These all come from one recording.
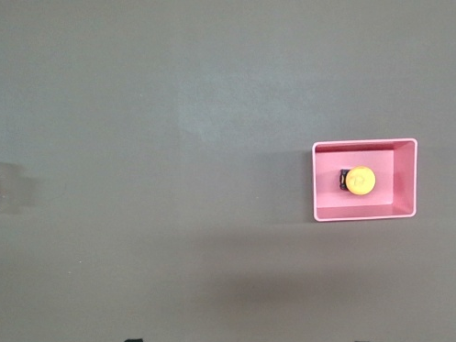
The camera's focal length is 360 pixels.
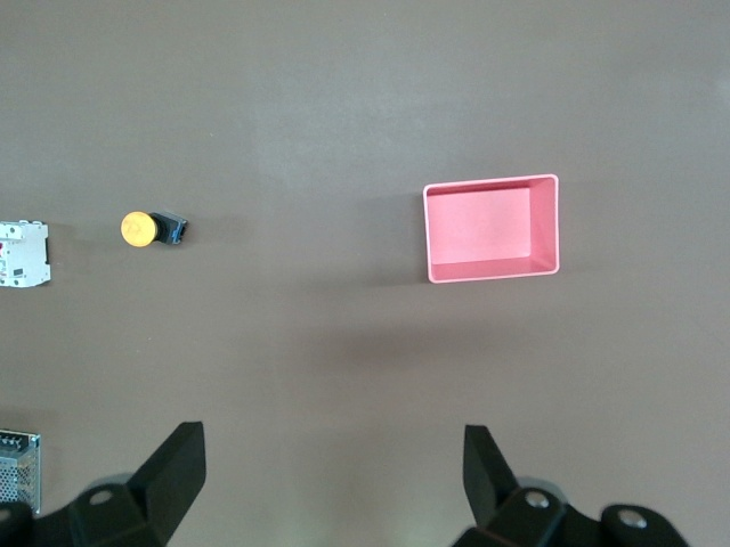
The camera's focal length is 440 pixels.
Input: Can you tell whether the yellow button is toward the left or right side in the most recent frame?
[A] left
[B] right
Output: A
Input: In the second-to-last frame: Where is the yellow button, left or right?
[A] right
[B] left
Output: A
